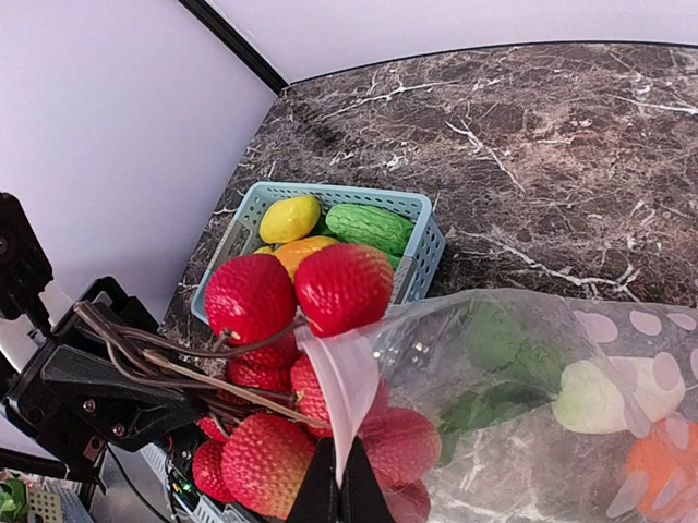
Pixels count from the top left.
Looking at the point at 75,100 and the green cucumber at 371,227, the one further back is the point at 75,100.
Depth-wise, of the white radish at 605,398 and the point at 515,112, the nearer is the white radish at 605,398.
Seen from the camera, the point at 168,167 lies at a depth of 69 cm.
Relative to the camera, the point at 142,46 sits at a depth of 59 cm.
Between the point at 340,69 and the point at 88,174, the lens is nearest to the point at 88,174.
